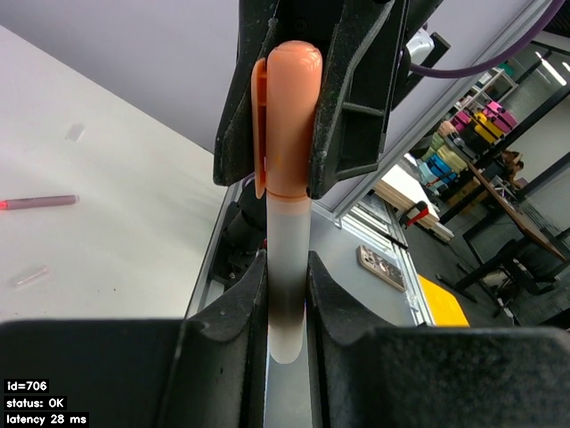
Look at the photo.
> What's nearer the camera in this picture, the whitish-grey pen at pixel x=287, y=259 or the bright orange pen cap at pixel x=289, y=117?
the bright orange pen cap
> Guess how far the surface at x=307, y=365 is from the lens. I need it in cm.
~52.0 centimeters
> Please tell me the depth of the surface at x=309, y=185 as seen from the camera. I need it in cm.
~9.5 centimeters
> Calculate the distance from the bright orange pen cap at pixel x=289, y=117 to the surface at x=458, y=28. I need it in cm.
~75.3 centimeters
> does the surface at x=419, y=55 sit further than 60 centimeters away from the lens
no
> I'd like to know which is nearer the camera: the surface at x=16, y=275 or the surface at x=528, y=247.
the surface at x=16, y=275
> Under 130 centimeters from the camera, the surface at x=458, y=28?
yes
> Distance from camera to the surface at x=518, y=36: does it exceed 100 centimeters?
no
